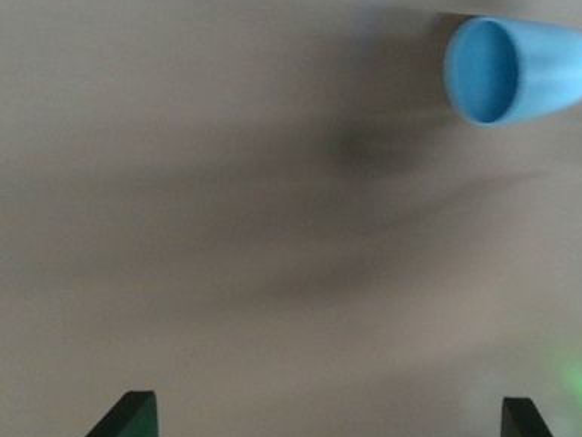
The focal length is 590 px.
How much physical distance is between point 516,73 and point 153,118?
248 mm

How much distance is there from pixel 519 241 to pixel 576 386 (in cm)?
32.3

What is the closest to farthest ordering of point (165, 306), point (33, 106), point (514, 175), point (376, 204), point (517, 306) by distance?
point (33, 106) < point (165, 306) < point (376, 204) < point (514, 175) < point (517, 306)

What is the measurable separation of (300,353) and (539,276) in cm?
28.0

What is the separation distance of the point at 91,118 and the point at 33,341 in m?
0.164

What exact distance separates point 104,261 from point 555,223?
433 mm

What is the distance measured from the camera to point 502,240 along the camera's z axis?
560mm

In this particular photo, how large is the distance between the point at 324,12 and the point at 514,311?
1.326ft

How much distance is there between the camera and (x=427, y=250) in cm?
52.7

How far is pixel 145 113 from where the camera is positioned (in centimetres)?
37.6

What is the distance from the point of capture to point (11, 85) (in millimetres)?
342

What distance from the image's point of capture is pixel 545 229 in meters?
0.578

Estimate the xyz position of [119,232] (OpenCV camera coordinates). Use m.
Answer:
(-0.113, 0.009, 0.407)

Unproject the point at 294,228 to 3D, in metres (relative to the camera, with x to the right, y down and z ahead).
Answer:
(0.004, 0.008, 0.460)

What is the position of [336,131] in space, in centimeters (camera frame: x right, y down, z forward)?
(3.5, -6.4, 43.3)

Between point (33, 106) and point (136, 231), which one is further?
point (136, 231)

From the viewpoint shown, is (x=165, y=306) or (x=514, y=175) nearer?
(x=165, y=306)

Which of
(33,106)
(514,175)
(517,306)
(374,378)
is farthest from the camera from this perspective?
(517,306)

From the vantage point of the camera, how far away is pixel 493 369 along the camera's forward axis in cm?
66.0

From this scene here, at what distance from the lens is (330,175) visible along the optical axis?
448 mm

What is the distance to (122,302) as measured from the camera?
43.4cm

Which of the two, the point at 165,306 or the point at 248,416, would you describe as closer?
the point at 165,306

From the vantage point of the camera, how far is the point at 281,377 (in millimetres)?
530
